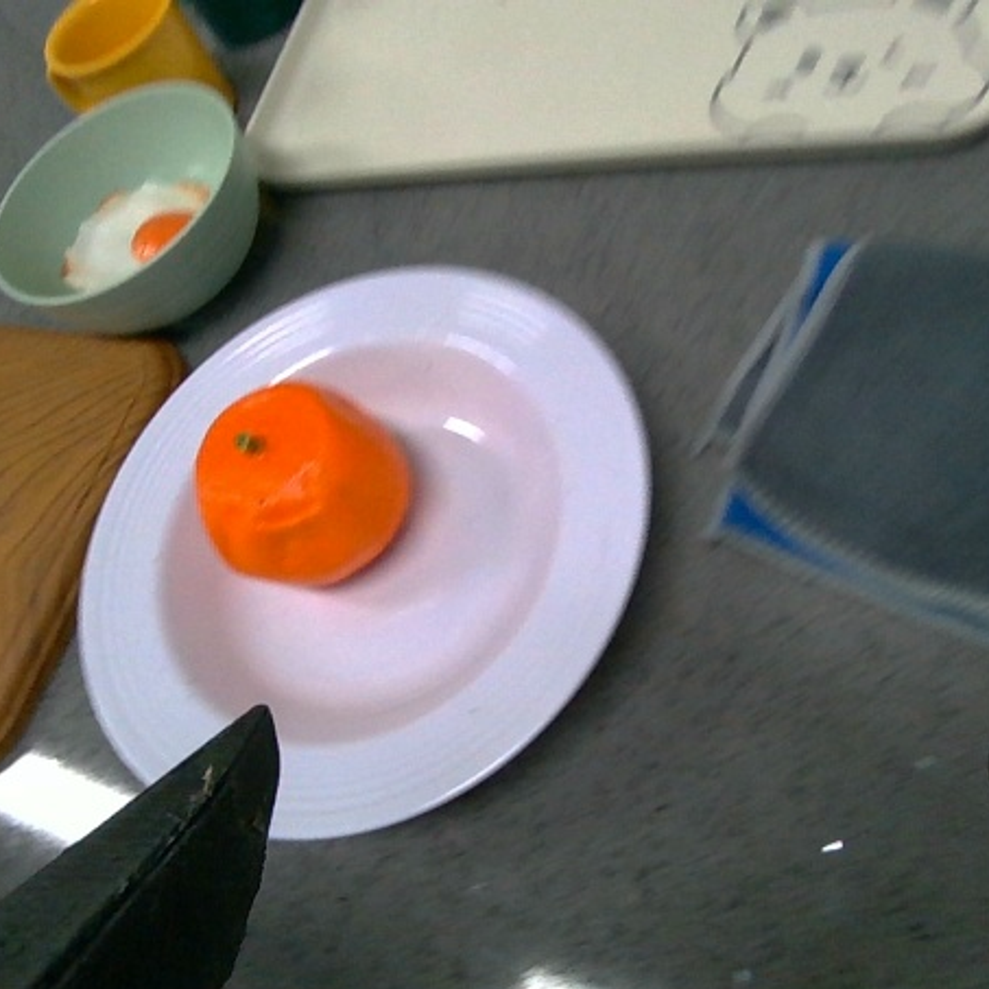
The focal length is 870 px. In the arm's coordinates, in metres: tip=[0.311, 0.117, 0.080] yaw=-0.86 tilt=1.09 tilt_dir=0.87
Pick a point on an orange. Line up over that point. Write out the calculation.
Orange: at (300, 474)
Where the gripper would land: (748, 930)
Gap right in the picture: about -0.131 m
Gap up in the picture: about 0.138 m
Picture right, in the arm's axes = (cos(yaw), sin(yaw)) = (cos(-0.86), sin(-0.86)) = (0.652, -0.758)
Picture up, in the arm's axes = (-sin(yaw), cos(yaw)) = (0.758, 0.652)
Move = gap right * picture right + gap up * picture up = -0.131 * (0.652, -0.758) + 0.138 * (0.758, 0.652) = (0.019, 0.189) m
Target = tip + move = (0.311, 0.117) + (0.019, 0.189) = (0.330, 0.306) m
Length of the move = sqrt(0.019^2 + 0.189^2) = 0.190 m
Lined up to begin with (within 0.02 m)? 0.190 >= 0.02, so no
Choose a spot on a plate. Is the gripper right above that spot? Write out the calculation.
Plate: at (407, 677)
Where the gripper would land: (748, 930)
Gap right in the picture: about -0.111 m
Gap up in the picture: about 0.085 m
Picture right, in the arm's axes = (cos(yaw), sin(yaw)) = (cos(-0.86), sin(-0.86)) = (0.652, -0.758)
Picture up, in the arm's axes = (-sin(yaw), cos(yaw)) = (0.758, 0.652)
Move = gap right * picture right + gap up * picture up = -0.111 * (0.652, -0.758) + 0.085 * (0.758, 0.652) = (-0.008, 0.140) m
Target = tip + move = (0.311, 0.117) + (-0.008, 0.140) = (0.303, 0.257) m
Length of the move = sqrt((-0.008)^2 + 0.140^2) = 0.140 m
Lined up (within 0.02 m)? 0.140 >= 0.02, so no
